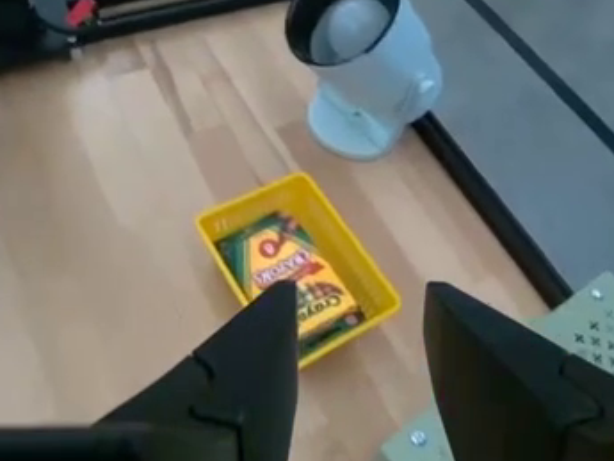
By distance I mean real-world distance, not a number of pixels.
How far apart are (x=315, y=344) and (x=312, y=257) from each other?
72mm

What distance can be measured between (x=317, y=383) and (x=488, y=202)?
0.26 metres

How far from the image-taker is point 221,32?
69.1 centimetres

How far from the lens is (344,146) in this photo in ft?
2.00

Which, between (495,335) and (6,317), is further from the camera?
(6,317)

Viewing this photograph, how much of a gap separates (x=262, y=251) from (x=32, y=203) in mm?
226

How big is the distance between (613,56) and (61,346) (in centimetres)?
242.3

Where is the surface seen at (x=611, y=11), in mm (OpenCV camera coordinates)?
(1312, -943, 2423)

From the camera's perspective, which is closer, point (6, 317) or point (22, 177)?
point (6, 317)

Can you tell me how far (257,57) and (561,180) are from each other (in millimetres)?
1490

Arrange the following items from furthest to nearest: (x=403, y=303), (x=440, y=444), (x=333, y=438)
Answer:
(x=403, y=303) → (x=333, y=438) → (x=440, y=444)

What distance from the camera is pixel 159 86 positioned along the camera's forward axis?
63.2 centimetres

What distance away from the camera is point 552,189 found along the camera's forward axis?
6.040 ft

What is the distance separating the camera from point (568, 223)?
5.824ft

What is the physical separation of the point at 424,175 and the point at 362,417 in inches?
10.43

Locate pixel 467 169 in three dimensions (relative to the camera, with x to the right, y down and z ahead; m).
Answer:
(0.169, -0.064, 0.606)

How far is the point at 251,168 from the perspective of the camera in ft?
1.94

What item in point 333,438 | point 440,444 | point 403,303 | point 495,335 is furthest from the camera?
point 403,303

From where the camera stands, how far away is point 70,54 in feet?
2.08

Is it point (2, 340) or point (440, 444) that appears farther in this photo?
point (2, 340)

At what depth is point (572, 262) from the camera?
169.6cm

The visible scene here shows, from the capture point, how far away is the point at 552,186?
185.1 centimetres

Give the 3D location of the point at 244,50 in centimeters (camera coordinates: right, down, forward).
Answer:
(-7.4, -21.4, 68.1)
